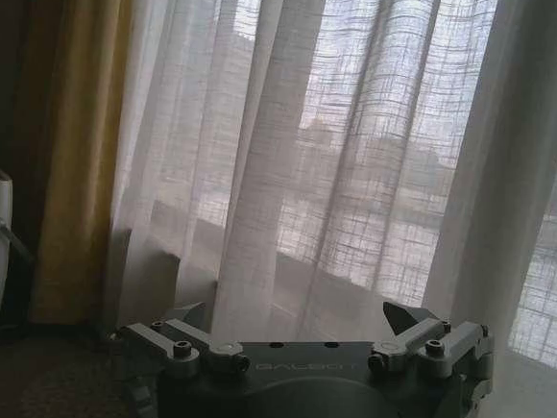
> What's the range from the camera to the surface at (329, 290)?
0.58 meters
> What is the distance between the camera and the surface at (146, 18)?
1.21 meters
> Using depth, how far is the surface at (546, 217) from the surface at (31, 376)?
1.37 meters
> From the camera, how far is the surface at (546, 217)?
0.43 meters
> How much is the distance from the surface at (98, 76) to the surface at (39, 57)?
0.45 meters
